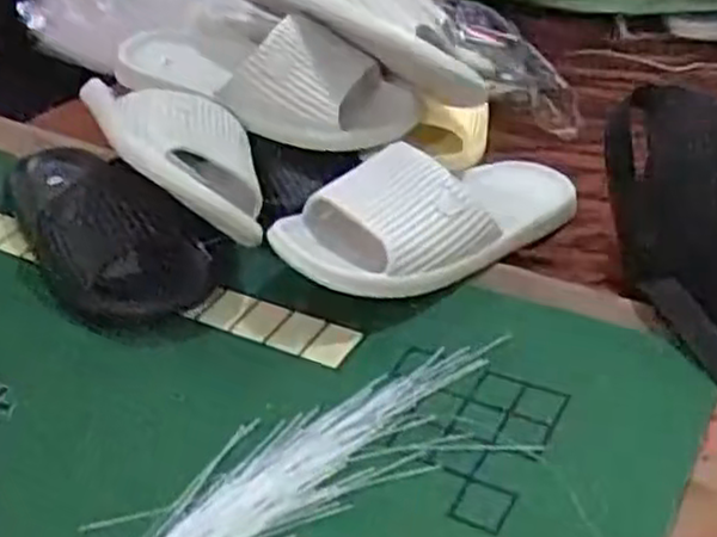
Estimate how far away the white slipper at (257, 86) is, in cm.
75.2
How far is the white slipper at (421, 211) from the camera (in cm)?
69.7
